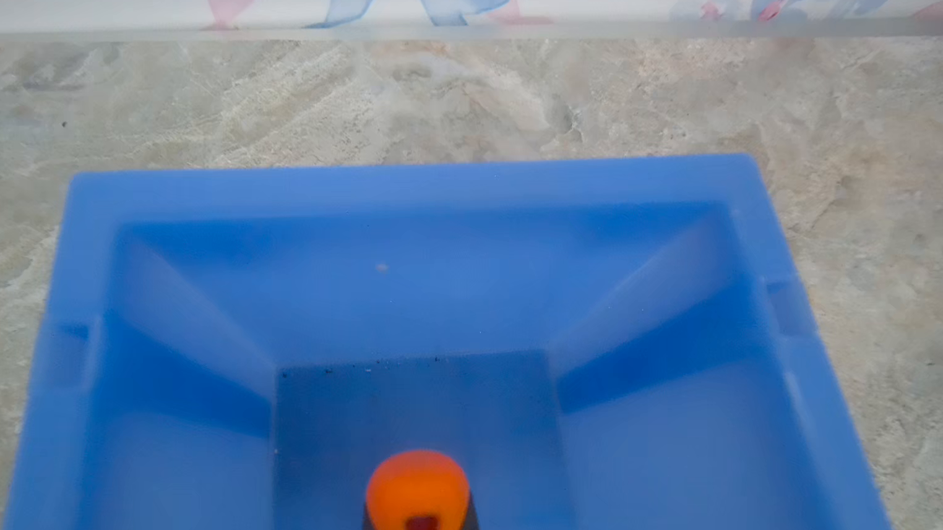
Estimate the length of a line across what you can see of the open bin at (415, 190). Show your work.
True size ≈ 15.4 cm
Edges: (25, 419), (851, 419)
Apparent size = 851 − 25 = 826 px
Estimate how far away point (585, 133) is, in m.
0.240
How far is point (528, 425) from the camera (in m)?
0.184
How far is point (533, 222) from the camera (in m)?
0.097
